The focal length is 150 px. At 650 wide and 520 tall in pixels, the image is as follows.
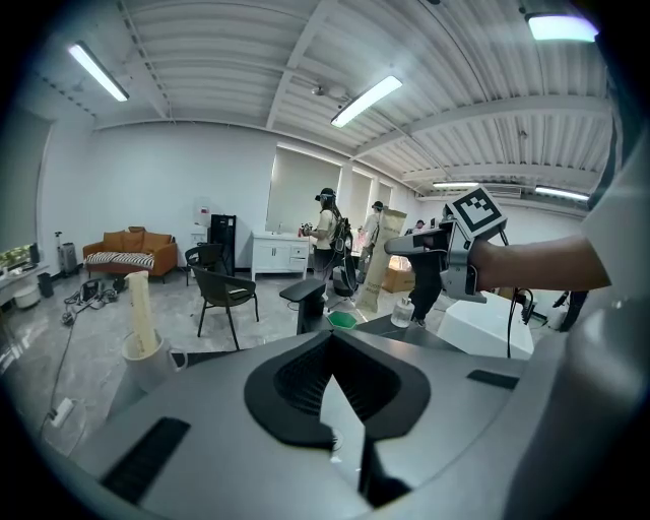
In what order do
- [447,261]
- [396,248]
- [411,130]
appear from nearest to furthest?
[447,261]
[396,248]
[411,130]

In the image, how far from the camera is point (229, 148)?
2.072 meters

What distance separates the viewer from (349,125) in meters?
2.181

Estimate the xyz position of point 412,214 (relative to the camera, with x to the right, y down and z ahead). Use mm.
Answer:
(2902, -1448, 4705)

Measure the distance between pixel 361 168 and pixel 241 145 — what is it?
2.713 m

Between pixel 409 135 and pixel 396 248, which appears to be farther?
pixel 409 135

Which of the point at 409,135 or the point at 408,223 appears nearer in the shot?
the point at 409,135

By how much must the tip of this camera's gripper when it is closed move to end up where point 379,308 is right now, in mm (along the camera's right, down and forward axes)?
(761, 696, 2023)

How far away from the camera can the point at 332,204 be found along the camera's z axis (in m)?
1.874

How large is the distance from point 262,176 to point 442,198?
493.1 centimetres

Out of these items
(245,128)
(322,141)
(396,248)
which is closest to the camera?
(396,248)

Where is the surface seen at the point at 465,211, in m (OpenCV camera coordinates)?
(0.190, -0.063, 0.164)

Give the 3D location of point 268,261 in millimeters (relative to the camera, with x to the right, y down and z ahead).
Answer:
(-970, 67, 2453)

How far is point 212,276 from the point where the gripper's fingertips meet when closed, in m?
1.157

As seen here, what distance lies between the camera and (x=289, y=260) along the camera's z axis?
2625 millimetres

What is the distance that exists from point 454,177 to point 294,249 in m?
4.242

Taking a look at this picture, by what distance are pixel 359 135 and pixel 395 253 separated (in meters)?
3.247

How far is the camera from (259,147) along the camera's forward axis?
2.332 m

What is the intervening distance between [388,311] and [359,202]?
2.777 m

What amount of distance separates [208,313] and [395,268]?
9.797 feet

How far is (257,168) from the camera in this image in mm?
2421

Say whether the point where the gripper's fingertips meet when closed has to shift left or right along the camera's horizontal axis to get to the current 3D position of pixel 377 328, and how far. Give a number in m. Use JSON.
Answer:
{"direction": "right", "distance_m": 0.153}

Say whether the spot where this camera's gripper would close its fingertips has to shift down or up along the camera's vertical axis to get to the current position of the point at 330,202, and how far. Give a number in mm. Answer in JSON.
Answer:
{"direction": "up", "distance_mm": 744}

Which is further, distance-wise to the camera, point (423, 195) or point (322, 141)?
point (423, 195)

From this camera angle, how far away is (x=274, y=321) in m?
1.528

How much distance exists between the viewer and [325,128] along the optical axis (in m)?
2.351

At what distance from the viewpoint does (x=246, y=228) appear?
258.7 cm
